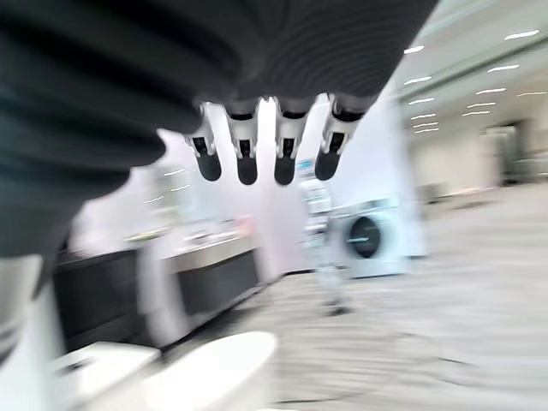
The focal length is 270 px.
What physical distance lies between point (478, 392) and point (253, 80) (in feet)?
3.95

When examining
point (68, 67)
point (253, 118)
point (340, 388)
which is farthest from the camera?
point (340, 388)

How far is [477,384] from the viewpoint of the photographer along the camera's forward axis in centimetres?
89.3

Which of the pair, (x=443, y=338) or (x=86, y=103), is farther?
(x=443, y=338)

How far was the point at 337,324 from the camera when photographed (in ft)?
5.09

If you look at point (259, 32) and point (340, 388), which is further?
point (340, 388)

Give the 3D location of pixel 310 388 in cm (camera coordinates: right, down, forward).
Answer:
(19.6, 67.5, 107.9)

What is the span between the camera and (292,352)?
4.518 ft

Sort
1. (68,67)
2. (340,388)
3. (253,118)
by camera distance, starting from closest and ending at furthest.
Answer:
(68,67)
(253,118)
(340,388)

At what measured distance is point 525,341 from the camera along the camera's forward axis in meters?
1.03

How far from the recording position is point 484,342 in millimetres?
1092

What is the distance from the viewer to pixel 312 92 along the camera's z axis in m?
0.09

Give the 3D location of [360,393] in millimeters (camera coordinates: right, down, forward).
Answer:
(365, 639, 992)

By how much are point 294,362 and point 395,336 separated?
0.50 metres

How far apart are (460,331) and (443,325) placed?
0.08 m

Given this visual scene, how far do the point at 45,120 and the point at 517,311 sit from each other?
5.835ft

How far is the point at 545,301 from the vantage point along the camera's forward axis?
50.04 inches

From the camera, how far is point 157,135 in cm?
9.4

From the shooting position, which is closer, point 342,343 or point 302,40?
point 302,40

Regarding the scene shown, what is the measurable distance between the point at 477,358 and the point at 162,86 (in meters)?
1.39

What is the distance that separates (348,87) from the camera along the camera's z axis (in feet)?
0.28

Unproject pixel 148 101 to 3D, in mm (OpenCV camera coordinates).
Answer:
(-31, -33, 75)

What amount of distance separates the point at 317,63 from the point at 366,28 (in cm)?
1.4
